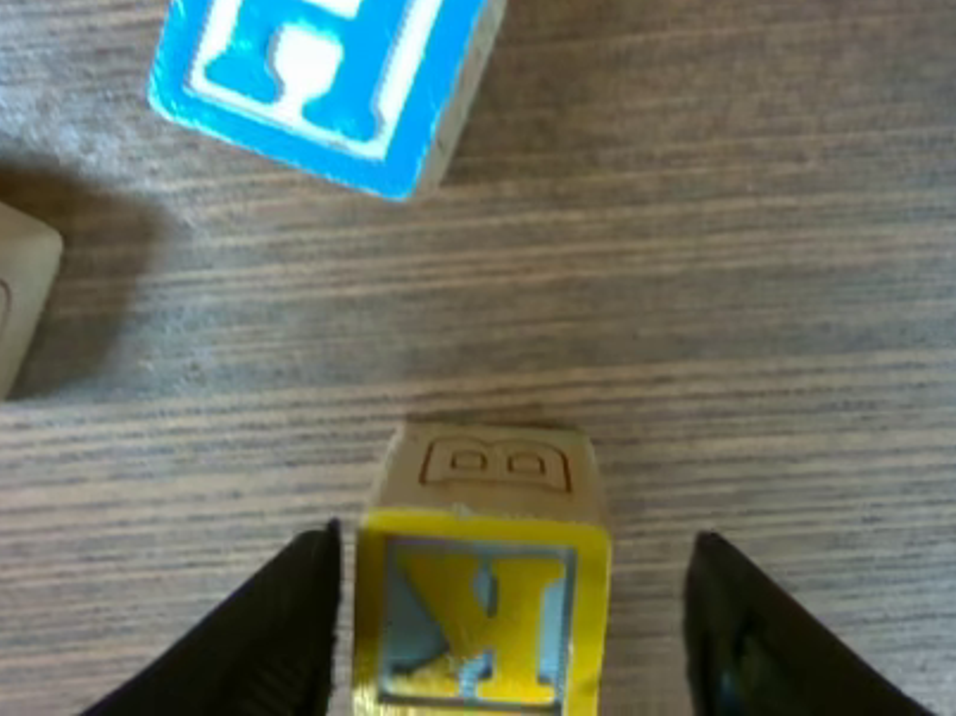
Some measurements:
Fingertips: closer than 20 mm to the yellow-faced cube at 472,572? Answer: yes
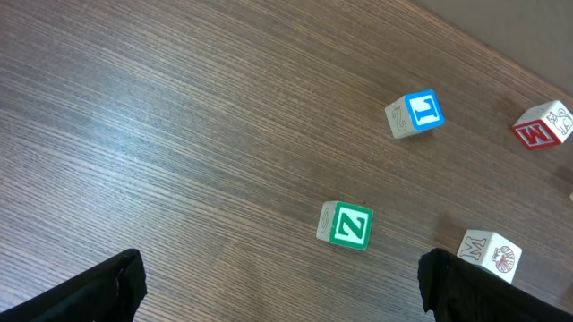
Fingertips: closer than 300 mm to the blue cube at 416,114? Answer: yes
